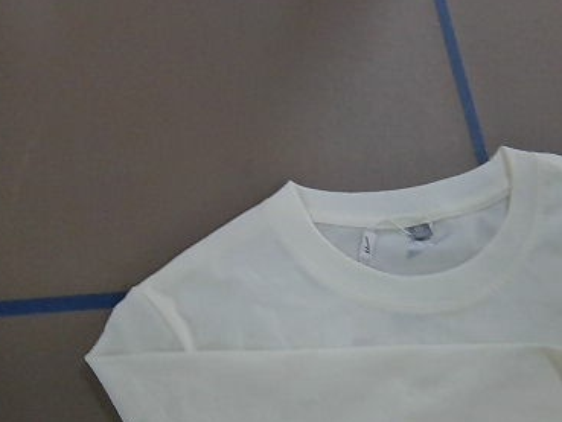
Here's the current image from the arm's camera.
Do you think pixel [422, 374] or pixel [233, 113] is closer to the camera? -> Pixel [422, 374].
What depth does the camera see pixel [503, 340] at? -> About 42.7 cm.
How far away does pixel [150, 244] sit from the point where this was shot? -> About 42.7 cm.
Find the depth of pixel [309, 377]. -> About 39.6 cm.
